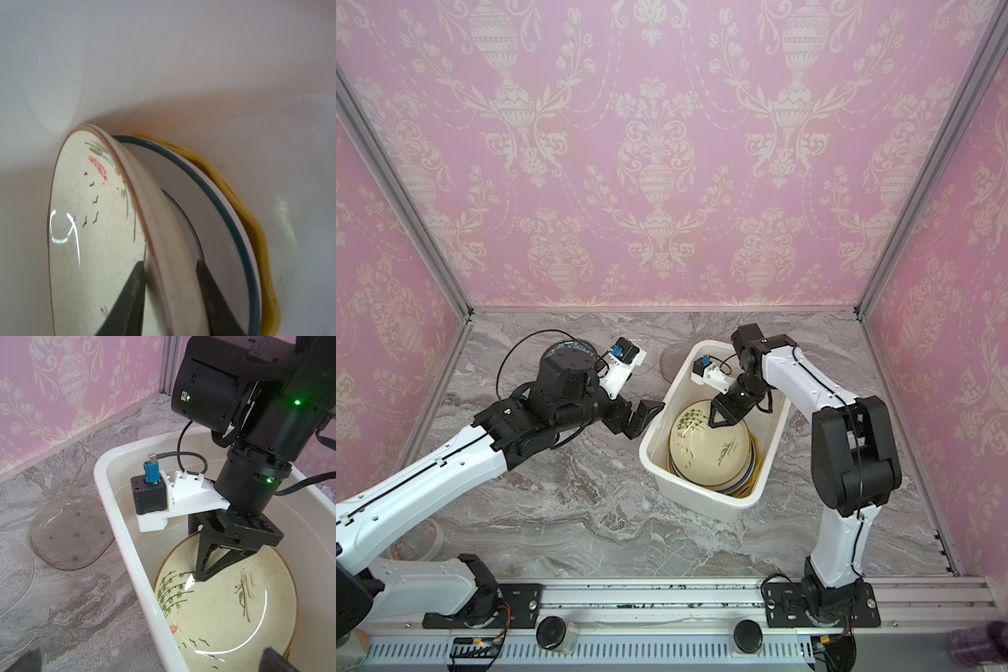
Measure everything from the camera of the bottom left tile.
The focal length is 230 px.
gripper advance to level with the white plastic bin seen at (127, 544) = 11.4 centimetres
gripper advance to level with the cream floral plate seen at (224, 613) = 14.7 centimetres
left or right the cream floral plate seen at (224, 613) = Right
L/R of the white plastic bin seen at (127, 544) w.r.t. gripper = Left
